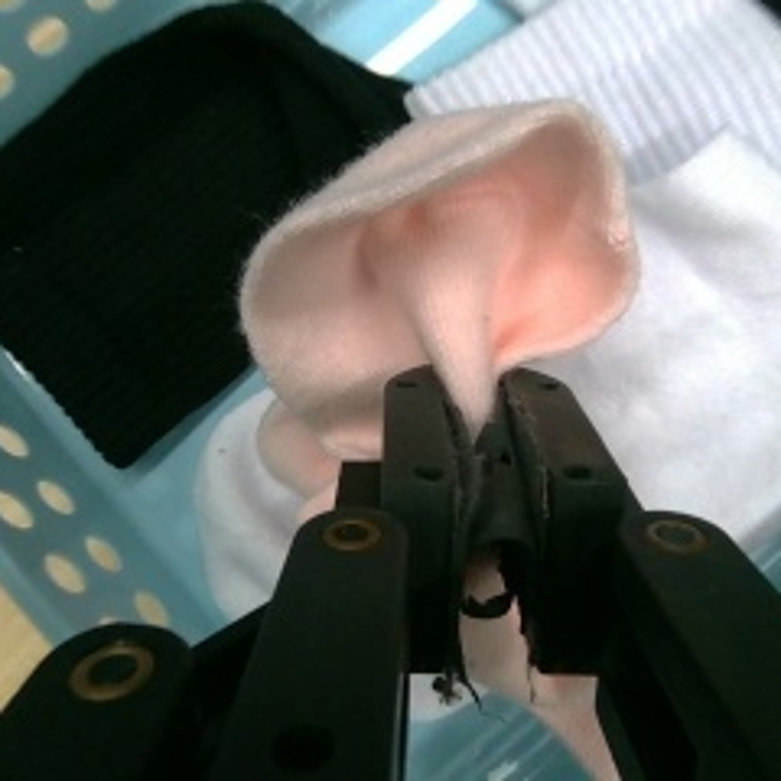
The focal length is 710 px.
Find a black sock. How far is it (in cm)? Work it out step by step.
Position in the image: (128, 278)
Edge pixels: (19, 360), (332, 52)
Span in the image = √((332 − 19)² + (360 − 52)²) = 439 px
Real span ≈ 9.4 cm
Depth = focal length × real span ÷ span in the image = 710 × 9.4 ÷ 439 = 15.2 cm
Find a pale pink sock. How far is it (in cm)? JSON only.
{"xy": [453, 278], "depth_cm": 10.9}
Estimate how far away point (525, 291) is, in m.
0.115
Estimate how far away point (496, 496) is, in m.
0.090
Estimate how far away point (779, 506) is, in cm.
14.7
